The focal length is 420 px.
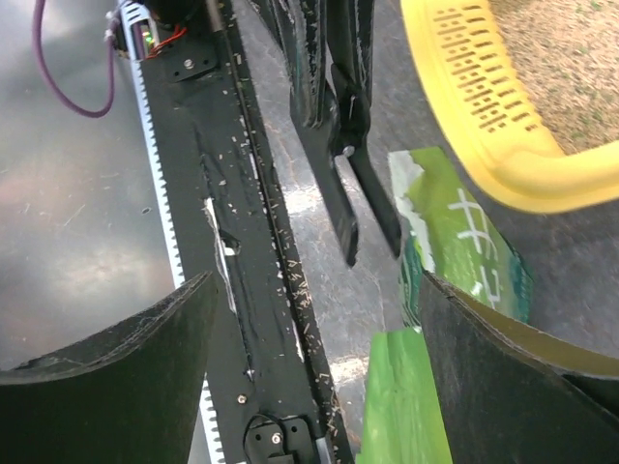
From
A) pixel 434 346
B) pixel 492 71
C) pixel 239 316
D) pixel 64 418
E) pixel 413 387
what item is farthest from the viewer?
pixel 239 316

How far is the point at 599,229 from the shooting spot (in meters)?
0.388

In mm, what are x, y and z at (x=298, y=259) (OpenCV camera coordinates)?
(-12, 30, 459)

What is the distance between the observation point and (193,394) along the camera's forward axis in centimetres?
12.1

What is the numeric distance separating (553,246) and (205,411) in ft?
1.313

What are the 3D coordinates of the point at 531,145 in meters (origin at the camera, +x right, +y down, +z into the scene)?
(0.178, -0.070, 0.327)

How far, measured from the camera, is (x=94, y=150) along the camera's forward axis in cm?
54.0

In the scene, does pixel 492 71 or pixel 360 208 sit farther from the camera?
pixel 360 208

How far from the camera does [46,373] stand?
0.227 feet

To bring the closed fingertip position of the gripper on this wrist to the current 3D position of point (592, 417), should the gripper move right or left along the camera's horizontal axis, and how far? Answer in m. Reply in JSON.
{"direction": "right", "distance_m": 0.035}

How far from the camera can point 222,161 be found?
49.4 centimetres

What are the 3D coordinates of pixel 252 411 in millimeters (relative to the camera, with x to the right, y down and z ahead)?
(-60, 190, 443)

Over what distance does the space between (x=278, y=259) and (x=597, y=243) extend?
320 millimetres

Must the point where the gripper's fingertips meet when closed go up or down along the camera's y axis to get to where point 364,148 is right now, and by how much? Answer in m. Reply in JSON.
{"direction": "up", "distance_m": 0.049}

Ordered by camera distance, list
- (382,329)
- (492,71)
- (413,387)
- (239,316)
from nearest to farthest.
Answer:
(413,387) → (492,71) → (382,329) → (239,316)

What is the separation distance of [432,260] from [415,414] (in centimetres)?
9.6

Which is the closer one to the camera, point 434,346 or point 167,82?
point 434,346

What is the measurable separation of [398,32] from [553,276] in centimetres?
30.8

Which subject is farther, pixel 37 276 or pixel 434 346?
pixel 37 276

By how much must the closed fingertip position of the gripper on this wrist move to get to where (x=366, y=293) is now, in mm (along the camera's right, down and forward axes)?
(57, 46, 286)

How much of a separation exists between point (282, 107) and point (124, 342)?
0.432 meters

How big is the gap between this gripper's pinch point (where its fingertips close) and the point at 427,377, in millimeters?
139

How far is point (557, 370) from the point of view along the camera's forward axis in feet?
0.211

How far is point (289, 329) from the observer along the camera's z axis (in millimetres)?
451

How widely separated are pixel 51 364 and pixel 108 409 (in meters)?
0.013

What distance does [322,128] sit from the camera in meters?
0.152

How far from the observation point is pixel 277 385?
443 mm
